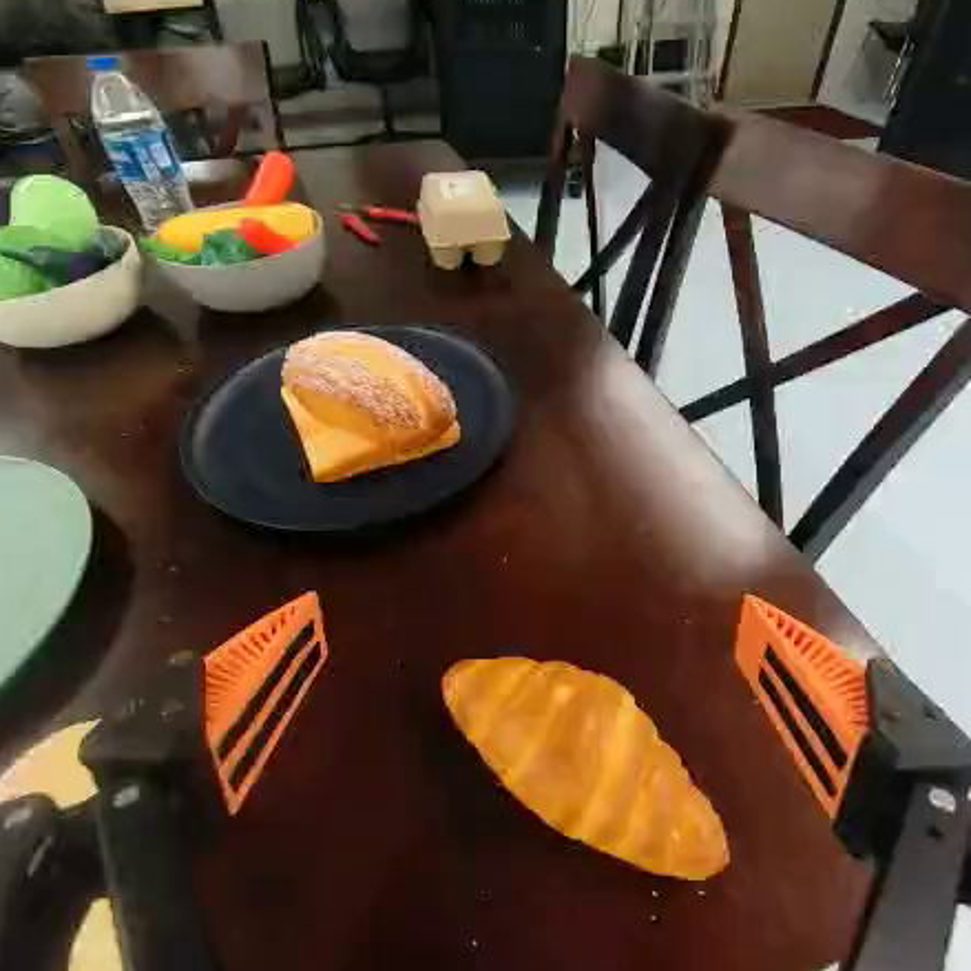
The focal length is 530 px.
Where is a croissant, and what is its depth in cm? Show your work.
Location: (558, 731)
Opposite edges: (535, 811), (647, 717)
Span in pixels = √((647 - 535)² + (811 - 717)²) = 146 px
True span ≈ 6.1 cm
Distance from the camera = focal length · true span / span in pixels = 530 · 6.1 / 146 = 22.1 cm
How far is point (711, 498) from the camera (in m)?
0.369
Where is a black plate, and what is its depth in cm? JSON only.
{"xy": [242, 458], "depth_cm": 38.4}
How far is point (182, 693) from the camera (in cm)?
11.4
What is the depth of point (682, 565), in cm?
33.1
